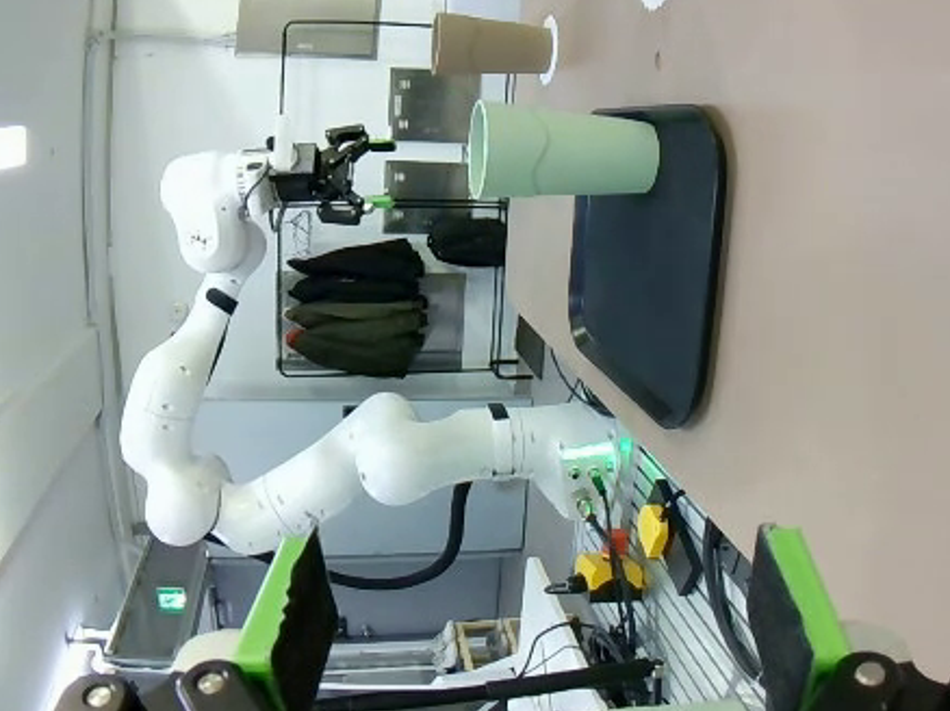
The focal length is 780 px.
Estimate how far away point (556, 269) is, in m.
1.008
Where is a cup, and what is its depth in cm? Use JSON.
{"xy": [528, 152], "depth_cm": 63.4}
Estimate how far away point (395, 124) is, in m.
4.283
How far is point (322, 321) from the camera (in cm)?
421.2
